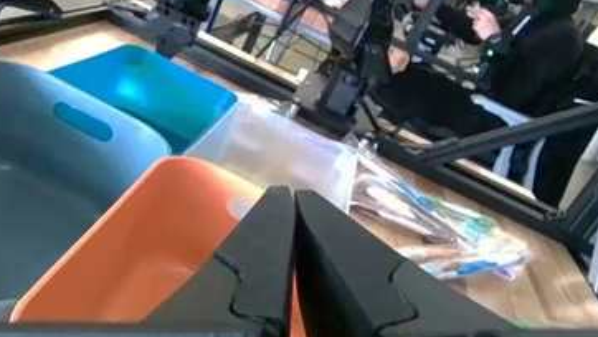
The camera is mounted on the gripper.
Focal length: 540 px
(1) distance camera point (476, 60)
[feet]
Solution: About 6.8 ft.
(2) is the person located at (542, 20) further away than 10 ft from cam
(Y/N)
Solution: N.
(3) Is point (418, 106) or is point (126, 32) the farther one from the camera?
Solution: Point (418, 106).
